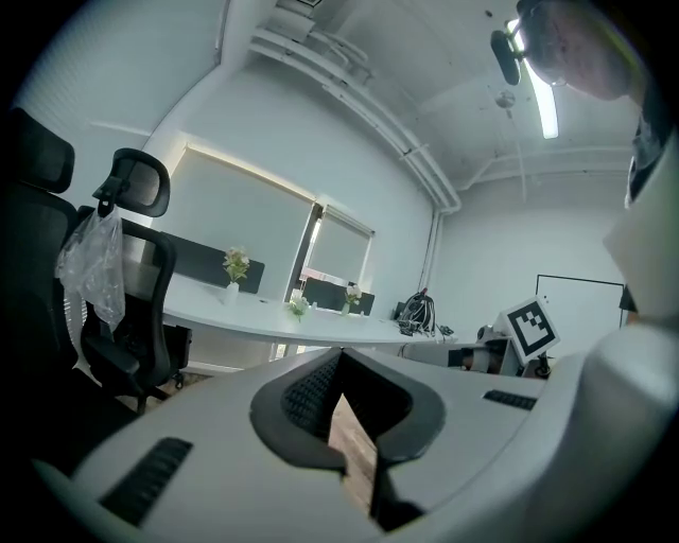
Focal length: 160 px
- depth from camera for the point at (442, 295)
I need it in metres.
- 2.292 m
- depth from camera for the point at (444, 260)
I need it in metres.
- 2.411 m
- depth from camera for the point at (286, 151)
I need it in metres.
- 1.163 m
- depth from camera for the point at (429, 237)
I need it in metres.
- 2.441 m
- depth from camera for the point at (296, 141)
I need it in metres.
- 1.194 m
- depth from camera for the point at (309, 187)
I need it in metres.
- 1.308 m
